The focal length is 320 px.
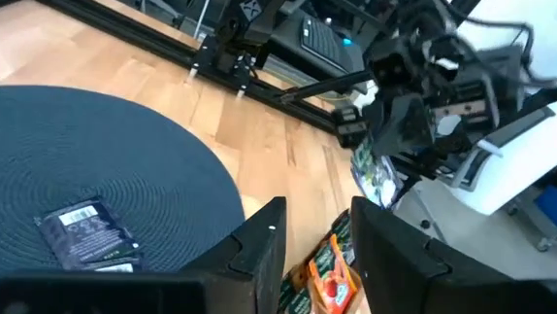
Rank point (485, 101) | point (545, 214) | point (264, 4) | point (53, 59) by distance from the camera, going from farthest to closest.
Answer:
1. point (545, 214)
2. point (264, 4)
3. point (53, 59)
4. point (485, 101)

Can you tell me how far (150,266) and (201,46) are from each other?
0.559 m

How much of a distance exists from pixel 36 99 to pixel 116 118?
9.6 cm

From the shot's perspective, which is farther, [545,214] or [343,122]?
[545,214]

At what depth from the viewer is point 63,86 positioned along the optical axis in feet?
1.494

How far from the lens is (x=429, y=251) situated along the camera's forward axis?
0.217 feet

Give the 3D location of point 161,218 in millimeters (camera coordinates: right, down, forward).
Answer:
(-139, 73, 374)

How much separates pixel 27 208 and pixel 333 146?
1.914 ft

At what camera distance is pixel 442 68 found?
35.8 cm

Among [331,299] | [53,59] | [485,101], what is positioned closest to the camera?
[485,101]

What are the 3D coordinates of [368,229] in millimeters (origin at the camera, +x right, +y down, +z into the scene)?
(24, 20, 85)

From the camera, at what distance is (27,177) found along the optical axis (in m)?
0.330

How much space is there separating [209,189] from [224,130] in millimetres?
155

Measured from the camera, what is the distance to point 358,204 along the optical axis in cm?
10.0

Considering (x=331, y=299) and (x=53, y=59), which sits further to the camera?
(x=53, y=59)

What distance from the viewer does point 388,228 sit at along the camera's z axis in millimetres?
78

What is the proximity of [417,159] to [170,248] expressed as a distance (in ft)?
2.469

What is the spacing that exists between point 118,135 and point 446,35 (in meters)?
0.443

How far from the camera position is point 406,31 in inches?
15.83

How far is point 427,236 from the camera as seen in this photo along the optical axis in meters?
0.073

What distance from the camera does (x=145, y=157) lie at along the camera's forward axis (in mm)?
430

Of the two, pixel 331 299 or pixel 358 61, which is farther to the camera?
pixel 358 61

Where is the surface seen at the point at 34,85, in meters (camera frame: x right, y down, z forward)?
(-0.333, -0.098, 0.429)
